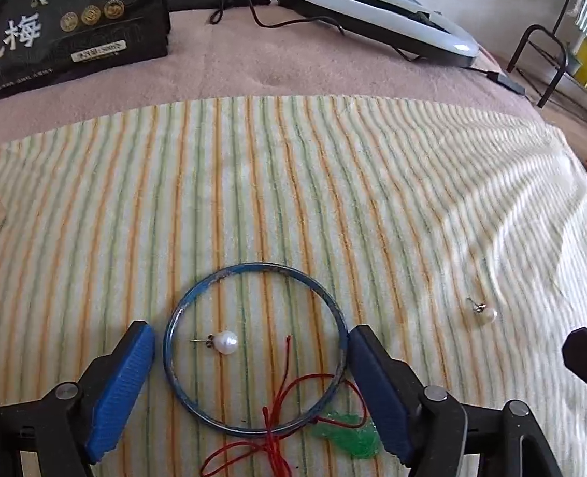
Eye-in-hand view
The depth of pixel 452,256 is 15.2 cm.
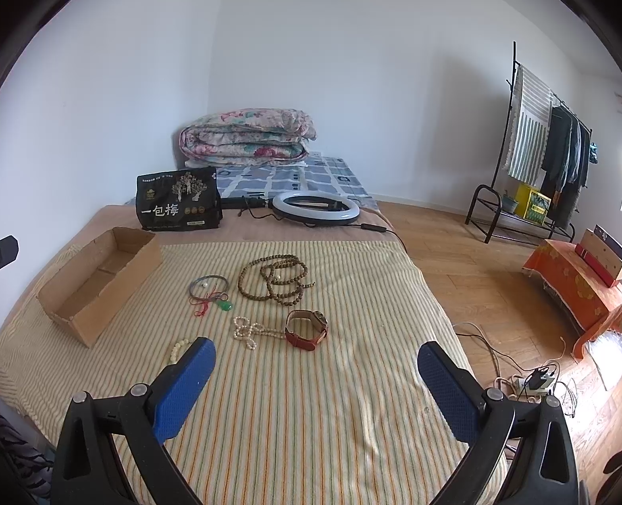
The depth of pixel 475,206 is 179.7 cm.
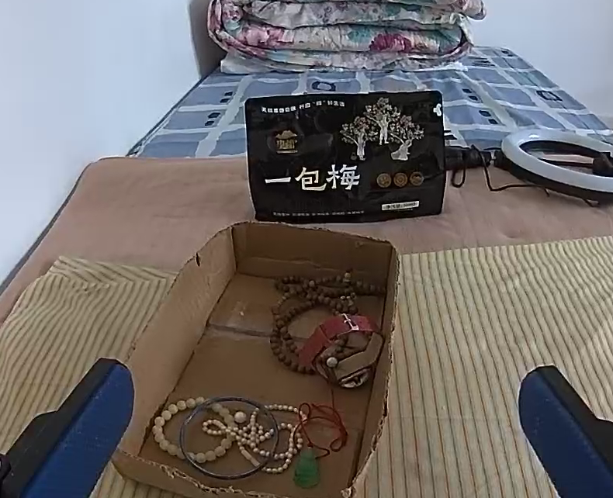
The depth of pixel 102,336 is 41.4 cm.
